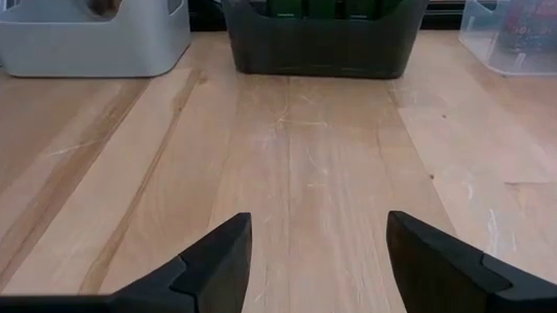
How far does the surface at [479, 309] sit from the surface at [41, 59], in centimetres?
approximately 40.8 centimeters
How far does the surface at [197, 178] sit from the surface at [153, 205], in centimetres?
approximately 3.3 centimeters
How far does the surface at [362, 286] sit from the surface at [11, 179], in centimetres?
approximately 23.8 centimeters
